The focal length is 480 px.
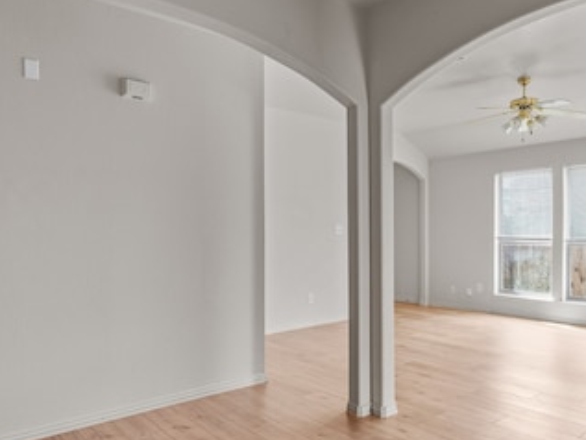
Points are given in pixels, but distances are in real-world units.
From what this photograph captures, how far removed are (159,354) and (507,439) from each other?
247 cm

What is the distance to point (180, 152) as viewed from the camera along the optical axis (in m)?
3.79

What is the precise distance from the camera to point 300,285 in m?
6.26

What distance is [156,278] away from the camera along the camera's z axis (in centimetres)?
368

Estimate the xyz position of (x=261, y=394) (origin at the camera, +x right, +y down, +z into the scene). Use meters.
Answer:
(-0.21, 1.37, 3.79)

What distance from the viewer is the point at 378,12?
126 inches

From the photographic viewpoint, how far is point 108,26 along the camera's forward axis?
3531 millimetres

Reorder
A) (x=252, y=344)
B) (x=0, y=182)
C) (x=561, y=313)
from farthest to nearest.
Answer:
(x=561, y=313)
(x=252, y=344)
(x=0, y=182)

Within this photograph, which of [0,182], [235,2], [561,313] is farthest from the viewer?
[561,313]

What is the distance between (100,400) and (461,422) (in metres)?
2.42

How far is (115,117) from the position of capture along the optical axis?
3545mm

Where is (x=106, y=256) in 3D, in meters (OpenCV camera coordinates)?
(-1.23, 0.25, 3.50)

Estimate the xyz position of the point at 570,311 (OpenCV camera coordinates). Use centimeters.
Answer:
(380, 126, 595)

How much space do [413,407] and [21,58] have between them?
342 cm

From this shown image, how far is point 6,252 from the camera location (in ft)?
10.4

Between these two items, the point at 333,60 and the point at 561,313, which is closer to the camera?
the point at 333,60

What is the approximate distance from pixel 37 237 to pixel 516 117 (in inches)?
160

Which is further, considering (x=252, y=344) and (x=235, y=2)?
(x=252, y=344)

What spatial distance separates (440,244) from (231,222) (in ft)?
15.9

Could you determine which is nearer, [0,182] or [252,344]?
[0,182]

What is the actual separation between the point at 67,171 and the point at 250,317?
5.69 ft

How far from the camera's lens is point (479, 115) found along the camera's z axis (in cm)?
582

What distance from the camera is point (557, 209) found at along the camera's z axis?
6.20 meters
